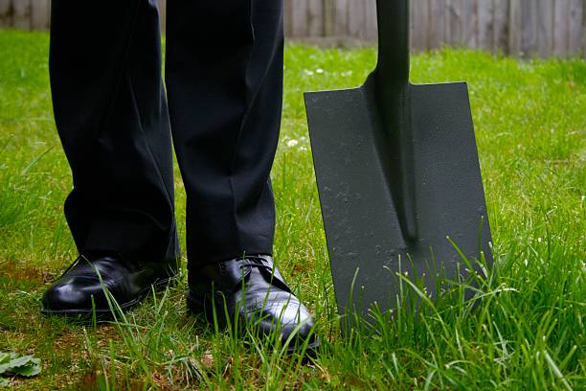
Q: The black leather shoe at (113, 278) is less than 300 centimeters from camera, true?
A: yes
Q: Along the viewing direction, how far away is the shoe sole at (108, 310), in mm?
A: about 1596 millimeters
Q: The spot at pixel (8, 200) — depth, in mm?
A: about 2083 millimeters
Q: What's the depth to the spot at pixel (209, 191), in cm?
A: about 152.5 centimeters
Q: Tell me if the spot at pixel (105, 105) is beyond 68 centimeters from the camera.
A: yes
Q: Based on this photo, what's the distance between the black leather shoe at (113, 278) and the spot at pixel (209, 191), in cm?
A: about 20.3 centimeters
